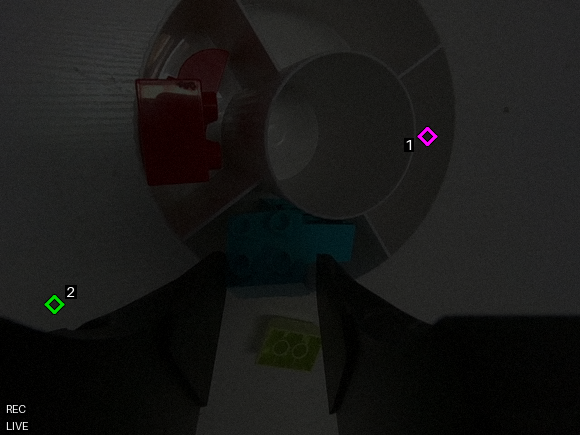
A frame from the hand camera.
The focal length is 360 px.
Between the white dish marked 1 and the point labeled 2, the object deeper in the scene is the point labeled 2.
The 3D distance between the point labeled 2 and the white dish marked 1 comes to 24.4 cm.
